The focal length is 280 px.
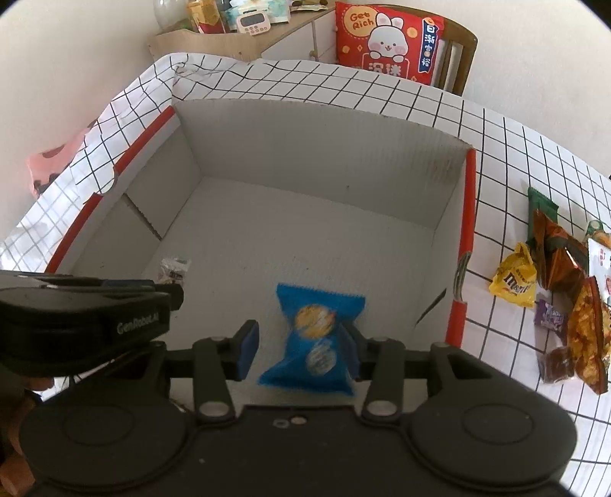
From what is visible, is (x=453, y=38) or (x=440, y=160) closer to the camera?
(x=440, y=160)

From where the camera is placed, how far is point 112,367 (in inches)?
2.71

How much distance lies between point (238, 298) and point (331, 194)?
13.2 cm

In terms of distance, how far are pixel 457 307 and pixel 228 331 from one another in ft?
0.586

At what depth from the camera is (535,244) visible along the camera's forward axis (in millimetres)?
217

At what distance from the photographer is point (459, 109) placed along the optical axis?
13.64 inches

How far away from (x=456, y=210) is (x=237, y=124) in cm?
19.9

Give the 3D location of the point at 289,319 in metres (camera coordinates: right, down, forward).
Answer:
(-0.008, 0.044, 0.210)

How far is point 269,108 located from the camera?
21.3cm

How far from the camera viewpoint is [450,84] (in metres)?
0.749

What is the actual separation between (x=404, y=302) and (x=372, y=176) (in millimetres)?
111

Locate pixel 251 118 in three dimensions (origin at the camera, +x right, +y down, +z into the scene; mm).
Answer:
(-44, -126, 228)

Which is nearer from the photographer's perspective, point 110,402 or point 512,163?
point 110,402

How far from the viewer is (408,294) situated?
0.228 metres

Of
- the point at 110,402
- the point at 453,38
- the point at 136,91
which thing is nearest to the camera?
the point at 110,402

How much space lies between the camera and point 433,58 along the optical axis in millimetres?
683

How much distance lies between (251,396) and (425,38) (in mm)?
1000

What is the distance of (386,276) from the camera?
238 millimetres

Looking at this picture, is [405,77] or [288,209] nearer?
[288,209]

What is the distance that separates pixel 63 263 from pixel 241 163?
19.8cm

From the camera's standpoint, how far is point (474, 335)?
0.675ft

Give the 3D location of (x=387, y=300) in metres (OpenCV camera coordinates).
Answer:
(0.073, 0.033, 0.228)

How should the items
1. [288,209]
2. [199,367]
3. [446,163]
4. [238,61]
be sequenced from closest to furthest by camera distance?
[199,367] → [446,163] → [288,209] → [238,61]
